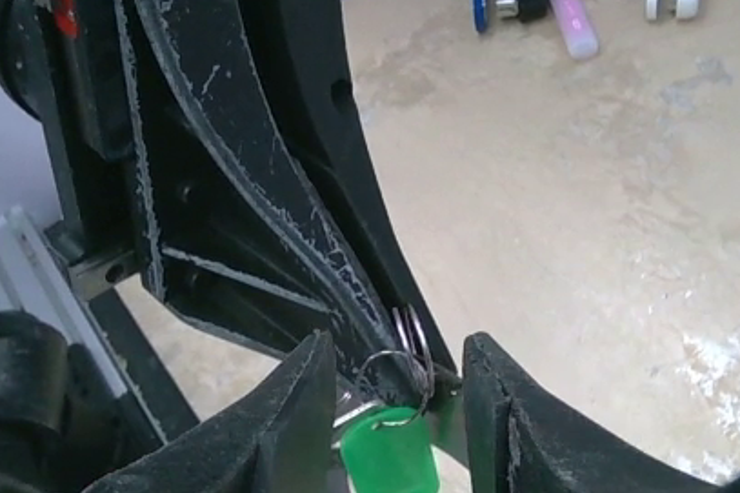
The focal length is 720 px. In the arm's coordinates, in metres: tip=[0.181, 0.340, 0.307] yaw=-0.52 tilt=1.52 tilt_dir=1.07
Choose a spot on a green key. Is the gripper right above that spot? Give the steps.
Green key: pixel (388, 459)
Spot straight below the gripper: (423, 407)
Offset right in the picture ≈ -0.012 m
Offset up in the picture ≈ -0.008 m
Picture right, in the arm's axes = (cos(yaw), sin(yaw)) = (cos(-0.52), sin(-0.52)) = (0.868, -0.497)
Picture up, in the arm's axes = (-sin(yaw), cos(yaw)) = (0.497, 0.868)
Move = offset right * picture right + offset up * picture up = -0.012 * (0.868, -0.497) + (-0.008) * (0.497, 0.868) = (-0.014, -0.001) m
Goal = tip + move = (0.181, 0.340) + (-0.014, -0.001) = (0.167, 0.339) m
Distance to move = sqrt((-0.014)^2 + (-0.001)^2) = 0.014 m
Lined up (within 0.02 m)? 0.014 < 0.02, so yes
